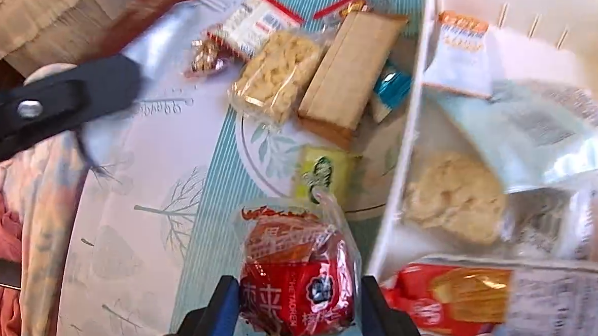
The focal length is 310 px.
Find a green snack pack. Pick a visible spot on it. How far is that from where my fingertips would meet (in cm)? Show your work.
Where the fingertips would meet: at (299, 288), depth ~ 12.9 cm
Green snack pack: at (328, 168), depth ~ 24.0 cm
Ahead = object depth - fingertip depth = 24.0 - 12.9 = 11.1 cm
Right of the fingertips ~ 2.3 cm
Down from the fingertips ~ -6.4 cm
Distance = sqrt(ahead**2 + right**2 + down**2) = sqrt(11.1**2 + 2.3**2 + (-6.4)**2) = 13.0 cm
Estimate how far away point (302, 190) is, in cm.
24.4
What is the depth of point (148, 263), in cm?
28.4
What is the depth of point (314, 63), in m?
0.261
